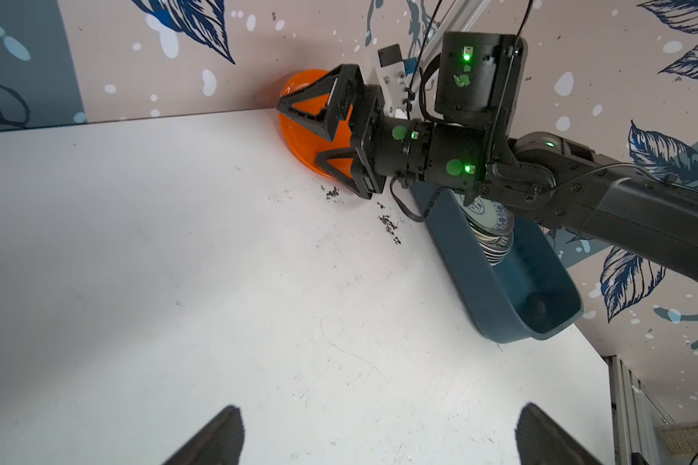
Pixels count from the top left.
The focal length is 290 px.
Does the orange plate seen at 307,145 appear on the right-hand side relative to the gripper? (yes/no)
No.

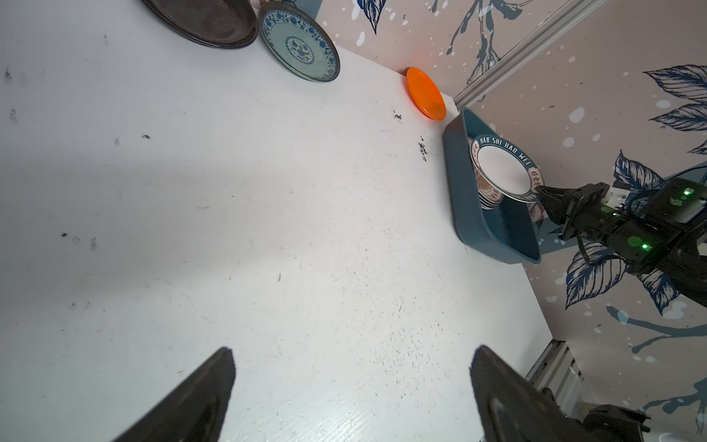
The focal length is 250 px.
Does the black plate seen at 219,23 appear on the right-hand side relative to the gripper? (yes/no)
No.

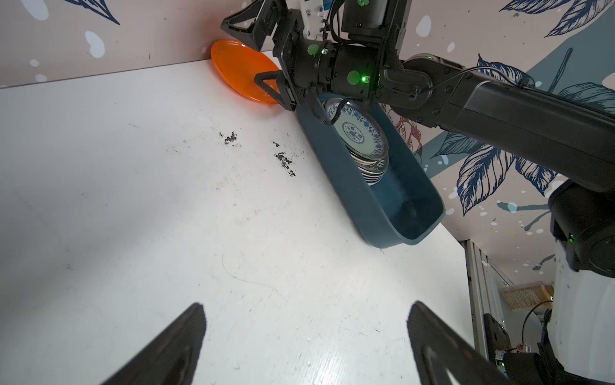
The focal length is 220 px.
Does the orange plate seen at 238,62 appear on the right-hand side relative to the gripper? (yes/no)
No.

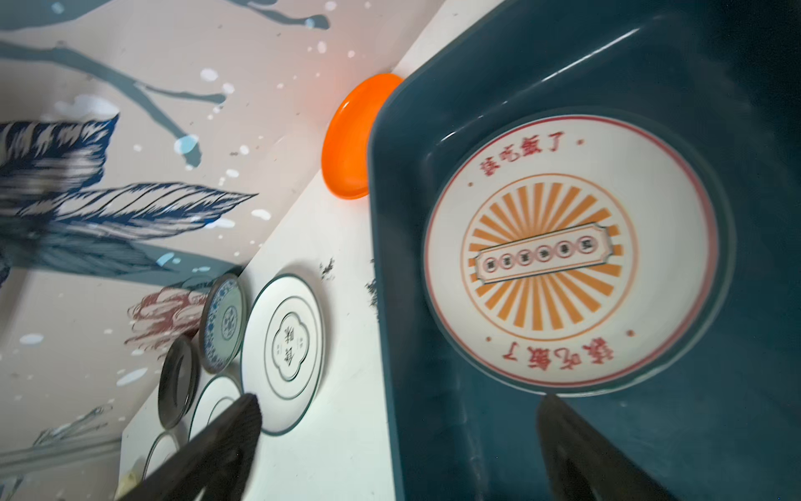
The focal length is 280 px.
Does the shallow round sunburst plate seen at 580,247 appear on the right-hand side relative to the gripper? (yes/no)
Yes.

